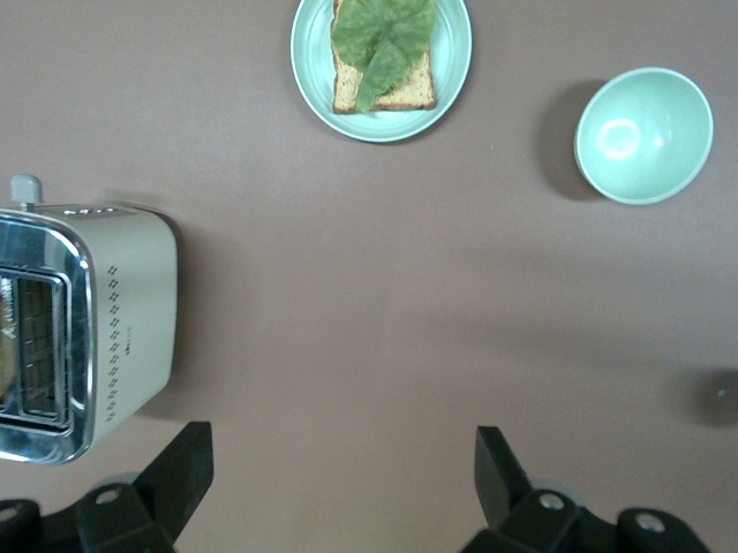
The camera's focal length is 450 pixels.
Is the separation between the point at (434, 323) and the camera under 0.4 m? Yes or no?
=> No
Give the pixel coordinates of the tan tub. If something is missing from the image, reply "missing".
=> missing
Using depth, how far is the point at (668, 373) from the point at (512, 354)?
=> About 0.198 m
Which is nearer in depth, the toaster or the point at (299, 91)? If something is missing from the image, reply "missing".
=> The toaster
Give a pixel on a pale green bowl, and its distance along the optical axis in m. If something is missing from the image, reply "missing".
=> (642, 135), 0.497 m
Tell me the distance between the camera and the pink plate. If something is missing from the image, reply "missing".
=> missing
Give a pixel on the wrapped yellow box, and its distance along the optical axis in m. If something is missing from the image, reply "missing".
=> missing
